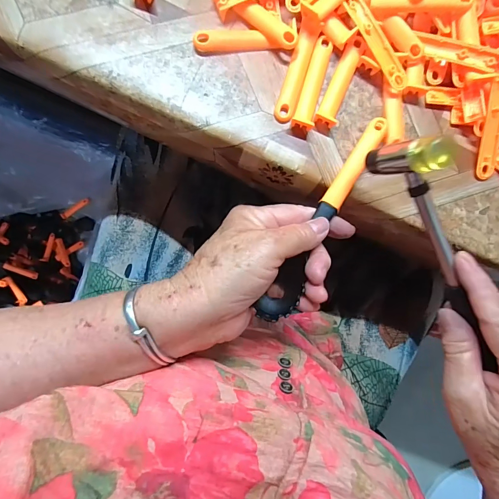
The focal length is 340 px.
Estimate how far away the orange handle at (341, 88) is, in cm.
25.8
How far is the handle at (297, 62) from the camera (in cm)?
25.6
